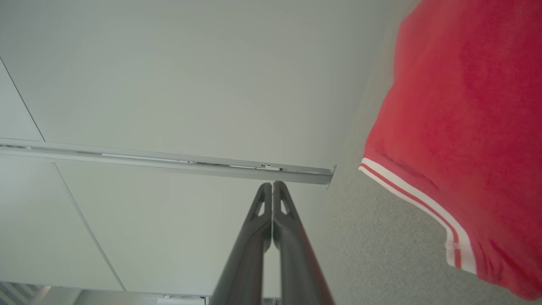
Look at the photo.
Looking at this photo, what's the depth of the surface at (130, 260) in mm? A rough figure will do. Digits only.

1070

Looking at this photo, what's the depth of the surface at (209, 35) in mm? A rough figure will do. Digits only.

534

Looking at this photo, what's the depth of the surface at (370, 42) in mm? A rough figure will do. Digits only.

543

